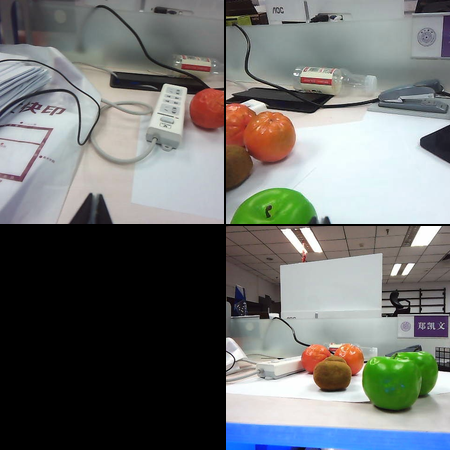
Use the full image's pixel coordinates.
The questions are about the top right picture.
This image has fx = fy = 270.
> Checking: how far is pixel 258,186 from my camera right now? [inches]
About 14.7 in.
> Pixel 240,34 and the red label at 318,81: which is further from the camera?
Pixel 240,34 is further.
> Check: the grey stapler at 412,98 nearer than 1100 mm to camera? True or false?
true
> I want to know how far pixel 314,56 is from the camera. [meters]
I'd say 0.688 m.
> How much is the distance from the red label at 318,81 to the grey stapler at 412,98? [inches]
~8.8 in
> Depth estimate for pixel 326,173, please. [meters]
0.384 m.
